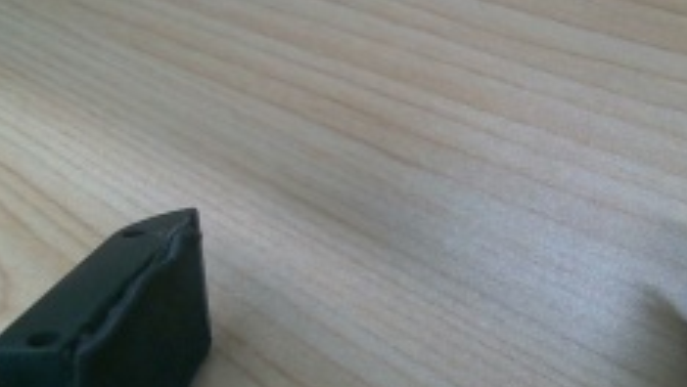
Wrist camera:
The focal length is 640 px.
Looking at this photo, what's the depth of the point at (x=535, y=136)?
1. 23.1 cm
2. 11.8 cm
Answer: 2
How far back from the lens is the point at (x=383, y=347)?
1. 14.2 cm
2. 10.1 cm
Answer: 2
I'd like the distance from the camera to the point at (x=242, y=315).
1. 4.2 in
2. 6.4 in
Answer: 1
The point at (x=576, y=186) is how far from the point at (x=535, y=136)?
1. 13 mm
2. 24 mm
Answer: 1
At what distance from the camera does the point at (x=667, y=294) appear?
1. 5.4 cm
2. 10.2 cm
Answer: 2
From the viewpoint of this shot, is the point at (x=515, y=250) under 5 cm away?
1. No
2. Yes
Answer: 1
